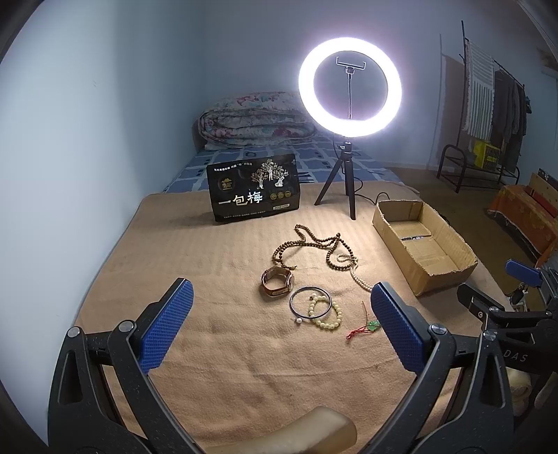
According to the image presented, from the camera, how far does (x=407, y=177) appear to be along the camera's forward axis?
173.5 cm

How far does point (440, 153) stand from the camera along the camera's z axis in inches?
71.69

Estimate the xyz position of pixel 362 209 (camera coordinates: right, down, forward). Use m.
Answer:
(0.246, -0.033, 0.608)

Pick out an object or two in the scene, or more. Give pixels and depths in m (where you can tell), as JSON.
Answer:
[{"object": "folded quilt", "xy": [255, 119], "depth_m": 1.165}, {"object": "tan blanket", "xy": [216, 335], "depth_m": 0.298}, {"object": "long brown bead strand", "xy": [308, 241]}, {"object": "wristwatch", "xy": [278, 281], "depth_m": 0.394}, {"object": "black printed pouch", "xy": [255, 190], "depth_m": 0.551}, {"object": "pale bead bracelet", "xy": [324, 310]}]

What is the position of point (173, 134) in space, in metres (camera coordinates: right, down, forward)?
(-0.507, -0.412, 0.884)

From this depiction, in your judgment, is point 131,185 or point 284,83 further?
point 284,83

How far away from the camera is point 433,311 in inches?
11.82

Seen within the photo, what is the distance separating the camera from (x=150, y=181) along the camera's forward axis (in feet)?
2.300

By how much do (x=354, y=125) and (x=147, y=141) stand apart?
711 mm

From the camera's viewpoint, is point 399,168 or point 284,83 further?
point 399,168

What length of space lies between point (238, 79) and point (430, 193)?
70.42 inches

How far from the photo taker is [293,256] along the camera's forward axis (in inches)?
17.73

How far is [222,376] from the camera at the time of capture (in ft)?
0.784

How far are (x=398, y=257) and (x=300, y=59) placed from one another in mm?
1608

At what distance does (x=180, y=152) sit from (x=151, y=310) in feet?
3.554

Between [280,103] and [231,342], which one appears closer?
[231,342]

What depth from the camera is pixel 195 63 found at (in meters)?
1.041

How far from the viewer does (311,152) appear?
1.141 m
